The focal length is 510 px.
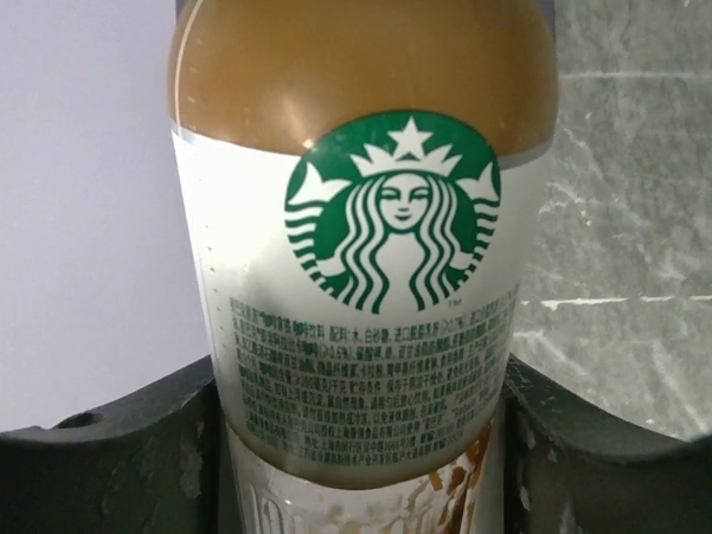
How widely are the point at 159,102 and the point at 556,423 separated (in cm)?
67.3

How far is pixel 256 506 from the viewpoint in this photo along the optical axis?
9.3cm

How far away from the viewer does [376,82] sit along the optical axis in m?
0.063

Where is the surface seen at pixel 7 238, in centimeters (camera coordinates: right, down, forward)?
(-38.0, -3.1, 58.2)

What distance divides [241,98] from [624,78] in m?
0.424

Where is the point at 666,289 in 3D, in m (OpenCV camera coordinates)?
(0.240, 0.017, 0.378)

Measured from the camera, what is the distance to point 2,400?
0.572m

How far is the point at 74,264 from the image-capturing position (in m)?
0.604

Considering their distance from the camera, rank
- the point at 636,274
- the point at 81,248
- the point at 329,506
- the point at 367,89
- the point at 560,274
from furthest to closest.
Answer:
the point at 81,248, the point at 560,274, the point at 636,274, the point at 329,506, the point at 367,89

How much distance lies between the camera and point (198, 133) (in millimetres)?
70

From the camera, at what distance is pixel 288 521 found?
0.089 metres

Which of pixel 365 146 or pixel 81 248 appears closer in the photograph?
pixel 365 146

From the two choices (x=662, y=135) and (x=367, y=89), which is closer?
(x=367, y=89)

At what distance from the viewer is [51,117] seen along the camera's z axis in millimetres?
604

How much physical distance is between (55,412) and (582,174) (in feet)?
1.997

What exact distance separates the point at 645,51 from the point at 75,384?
0.655 m

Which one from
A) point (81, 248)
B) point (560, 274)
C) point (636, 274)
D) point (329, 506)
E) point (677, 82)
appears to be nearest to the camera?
point (329, 506)

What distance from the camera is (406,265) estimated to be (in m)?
0.069

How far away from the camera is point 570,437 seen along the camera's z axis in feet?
0.215

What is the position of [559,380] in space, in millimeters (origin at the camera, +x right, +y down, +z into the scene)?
(200, 111, 488)

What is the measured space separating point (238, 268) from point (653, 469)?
54mm

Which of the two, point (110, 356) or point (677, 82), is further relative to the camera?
point (110, 356)

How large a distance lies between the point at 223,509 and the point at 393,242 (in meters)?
0.067
